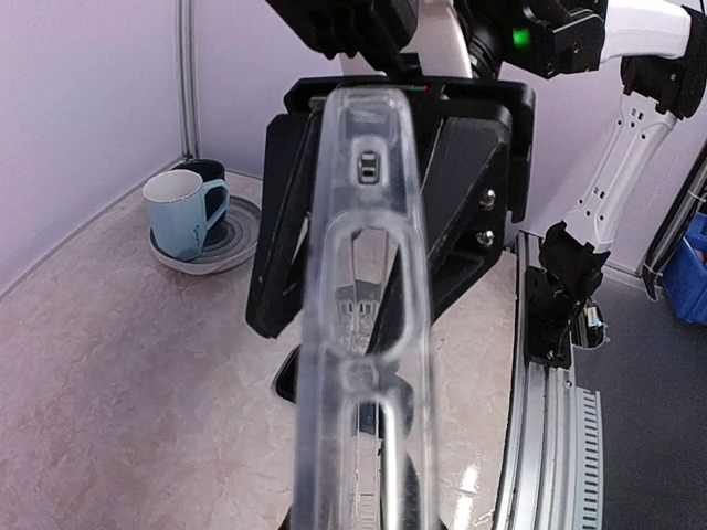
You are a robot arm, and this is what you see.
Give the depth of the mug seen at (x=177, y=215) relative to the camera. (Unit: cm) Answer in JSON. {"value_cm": 45.0}
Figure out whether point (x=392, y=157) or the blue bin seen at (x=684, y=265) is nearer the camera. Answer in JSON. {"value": "point (x=392, y=157)"}
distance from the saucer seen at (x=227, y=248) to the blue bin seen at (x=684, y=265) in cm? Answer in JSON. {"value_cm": 79.8}
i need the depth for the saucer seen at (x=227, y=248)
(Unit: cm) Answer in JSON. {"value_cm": 55.2}
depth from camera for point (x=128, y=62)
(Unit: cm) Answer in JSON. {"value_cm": 56.4}
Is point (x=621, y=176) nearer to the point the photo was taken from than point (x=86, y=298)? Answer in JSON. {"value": true}
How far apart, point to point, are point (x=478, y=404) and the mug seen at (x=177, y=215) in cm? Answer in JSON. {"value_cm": 42.7}
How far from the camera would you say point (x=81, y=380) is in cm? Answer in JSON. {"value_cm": 36.0}
